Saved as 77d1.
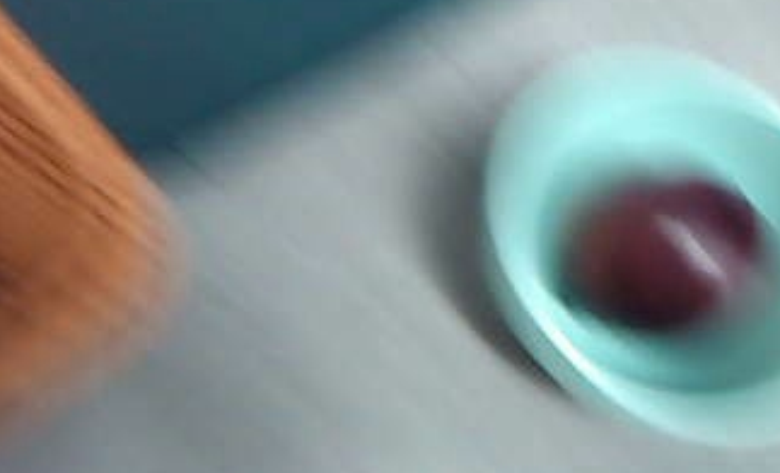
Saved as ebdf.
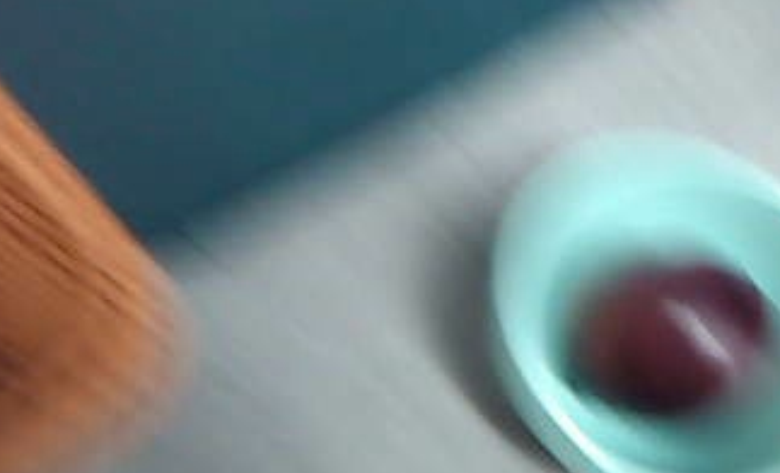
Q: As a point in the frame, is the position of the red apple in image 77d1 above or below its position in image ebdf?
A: above
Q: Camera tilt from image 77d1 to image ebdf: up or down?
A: up
